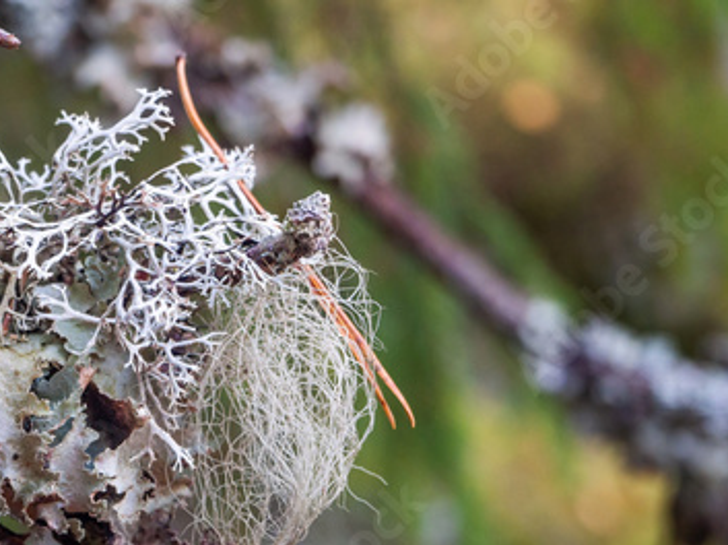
Measured in 3D, the distance from the spot at (x=95, y=205) to the gray-white lichen seen at (x=97, y=351) is 1.5 centimeters.
The orange pine needle seen at (x=310, y=273) and the spot at (x=44, y=302) are 2.8 centimeters apart.
Looking through the camera, the spot at (x=95, y=205) is about 15.6 centimeters away.
From the lens, the orange pine needle is about 15.8 centimeters away.
The camera sees the gray-white lichen seen at (x=97, y=351) at a depth of 15.4 centimeters.
The distance separating the spot at (x=87, y=382) and the spot at (x=91, y=494) is roughly 1.1 centimeters.
